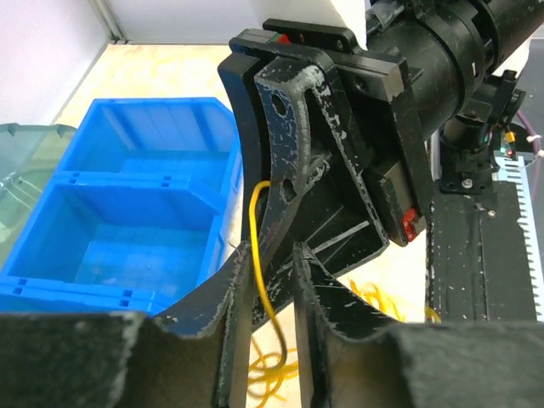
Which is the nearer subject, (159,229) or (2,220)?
(159,229)

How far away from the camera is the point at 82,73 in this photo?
81.7 centimetres

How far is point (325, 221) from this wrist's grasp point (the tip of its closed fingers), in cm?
3.0

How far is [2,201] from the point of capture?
0.641m

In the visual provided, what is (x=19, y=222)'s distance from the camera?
2.008 feet

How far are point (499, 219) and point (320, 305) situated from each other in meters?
0.500

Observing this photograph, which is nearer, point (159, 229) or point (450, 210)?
point (450, 210)

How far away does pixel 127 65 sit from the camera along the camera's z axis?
0.803 m

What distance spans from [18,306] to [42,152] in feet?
1.028

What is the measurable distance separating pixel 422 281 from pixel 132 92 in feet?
2.126

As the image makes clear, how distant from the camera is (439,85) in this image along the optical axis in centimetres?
14.2

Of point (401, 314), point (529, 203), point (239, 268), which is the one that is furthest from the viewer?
point (529, 203)

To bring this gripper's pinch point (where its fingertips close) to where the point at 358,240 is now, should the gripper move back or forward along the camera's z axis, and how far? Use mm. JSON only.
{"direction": "forward", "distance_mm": 24}

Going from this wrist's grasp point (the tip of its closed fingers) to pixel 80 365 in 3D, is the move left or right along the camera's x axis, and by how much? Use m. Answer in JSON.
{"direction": "left", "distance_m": 0.017}

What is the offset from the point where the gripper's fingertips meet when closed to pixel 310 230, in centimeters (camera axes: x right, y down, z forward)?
(1.7, -0.7, 1.4)

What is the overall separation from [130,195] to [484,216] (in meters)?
0.481

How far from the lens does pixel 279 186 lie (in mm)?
141

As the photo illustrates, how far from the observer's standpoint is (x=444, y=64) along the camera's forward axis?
0.141 meters

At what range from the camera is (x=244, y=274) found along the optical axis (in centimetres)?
12.1

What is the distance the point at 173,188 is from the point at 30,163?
15.11 inches

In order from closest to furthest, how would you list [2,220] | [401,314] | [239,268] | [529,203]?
[239,268], [401,314], [529,203], [2,220]

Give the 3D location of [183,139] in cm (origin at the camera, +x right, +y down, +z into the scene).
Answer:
(-14.8, -10.7, 61.3)

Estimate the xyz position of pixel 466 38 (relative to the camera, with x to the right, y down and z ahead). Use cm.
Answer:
(7.6, -6.5, 14.3)

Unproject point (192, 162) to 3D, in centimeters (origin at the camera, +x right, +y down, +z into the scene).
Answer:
(-13.5, -7.0, 62.4)

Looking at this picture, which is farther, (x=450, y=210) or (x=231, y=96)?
(x=450, y=210)

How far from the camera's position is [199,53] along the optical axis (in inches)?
31.02

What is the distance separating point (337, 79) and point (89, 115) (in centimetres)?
54.2
